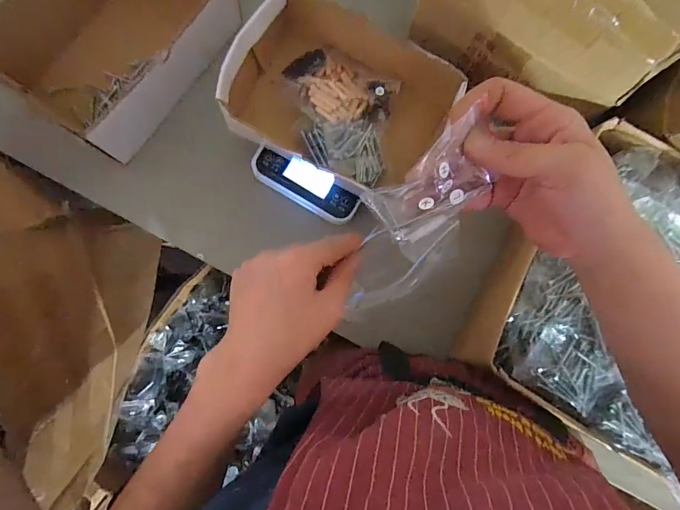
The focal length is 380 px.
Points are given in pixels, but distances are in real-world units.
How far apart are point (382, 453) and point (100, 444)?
0.430 meters

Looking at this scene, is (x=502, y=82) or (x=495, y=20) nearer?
(x=502, y=82)

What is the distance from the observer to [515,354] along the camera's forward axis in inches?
15.73

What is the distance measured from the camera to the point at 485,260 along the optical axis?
0.453m

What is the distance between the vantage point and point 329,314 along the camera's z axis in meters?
0.286

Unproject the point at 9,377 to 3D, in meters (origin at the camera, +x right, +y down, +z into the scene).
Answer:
(-0.279, 0.103, 0.323)

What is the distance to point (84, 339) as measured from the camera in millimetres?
435

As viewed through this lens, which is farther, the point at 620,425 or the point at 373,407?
the point at 620,425

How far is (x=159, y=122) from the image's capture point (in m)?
0.484

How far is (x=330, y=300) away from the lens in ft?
0.945

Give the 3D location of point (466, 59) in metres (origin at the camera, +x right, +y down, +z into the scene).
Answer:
(0.152, -0.236, 0.461)

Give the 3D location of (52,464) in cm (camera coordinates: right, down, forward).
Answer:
(-27.3, 19.8, 36.3)

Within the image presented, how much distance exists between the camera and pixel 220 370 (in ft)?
0.889

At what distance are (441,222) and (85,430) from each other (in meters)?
0.444

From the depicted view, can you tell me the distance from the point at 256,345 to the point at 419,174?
0.529 feet

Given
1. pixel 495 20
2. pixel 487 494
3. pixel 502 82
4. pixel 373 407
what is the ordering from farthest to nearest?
pixel 495 20, pixel 373 407, pixel 502 82, pixel 487 494

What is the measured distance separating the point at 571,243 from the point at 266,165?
347 millimetres

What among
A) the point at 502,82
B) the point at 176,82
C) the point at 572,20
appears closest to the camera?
the point at 502,82

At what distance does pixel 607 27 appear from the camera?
34.3cm

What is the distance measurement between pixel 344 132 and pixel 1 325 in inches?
14.91

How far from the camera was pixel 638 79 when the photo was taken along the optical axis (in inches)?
14.59

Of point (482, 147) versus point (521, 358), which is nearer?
point (482, 147)

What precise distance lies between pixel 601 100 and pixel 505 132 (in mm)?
243
